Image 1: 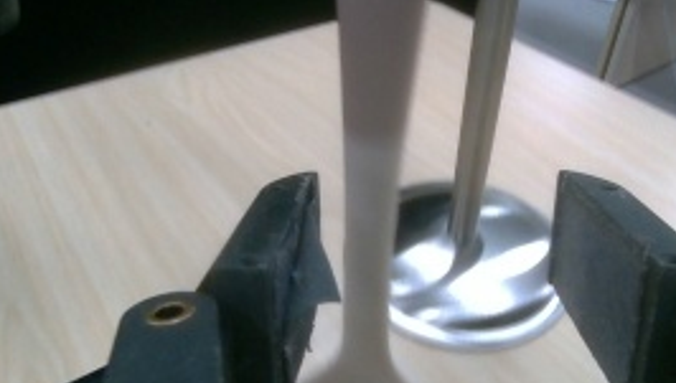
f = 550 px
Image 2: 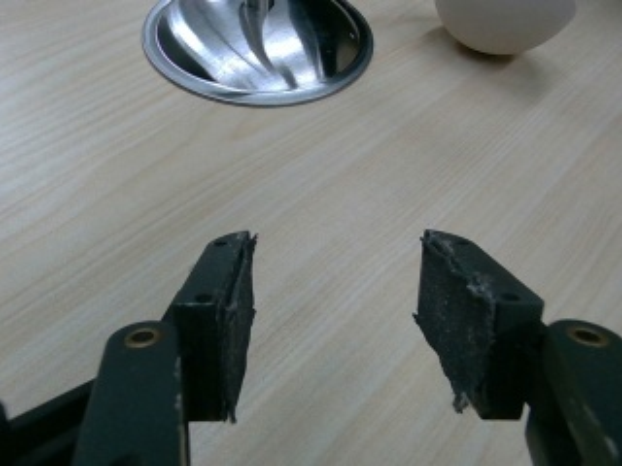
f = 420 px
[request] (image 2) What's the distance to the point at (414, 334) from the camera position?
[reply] 17.1 cm
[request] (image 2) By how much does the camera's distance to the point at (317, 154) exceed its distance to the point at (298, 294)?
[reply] 4.8 cm
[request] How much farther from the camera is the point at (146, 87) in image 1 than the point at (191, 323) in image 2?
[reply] 43.8 cm
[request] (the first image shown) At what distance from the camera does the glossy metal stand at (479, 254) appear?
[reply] 34.3 cm
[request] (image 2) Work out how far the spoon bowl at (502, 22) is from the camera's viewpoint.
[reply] 26.2 cm
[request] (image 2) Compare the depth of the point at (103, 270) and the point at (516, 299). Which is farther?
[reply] The point at (103, 270)
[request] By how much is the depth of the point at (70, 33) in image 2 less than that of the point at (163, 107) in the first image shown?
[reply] 22.3 cm
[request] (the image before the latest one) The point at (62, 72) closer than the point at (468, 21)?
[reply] Nope
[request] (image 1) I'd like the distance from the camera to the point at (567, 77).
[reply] 53.2 cm
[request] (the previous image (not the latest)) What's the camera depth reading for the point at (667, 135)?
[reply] 45.7 cm
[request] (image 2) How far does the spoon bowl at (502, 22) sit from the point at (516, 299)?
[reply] 25.1 cm
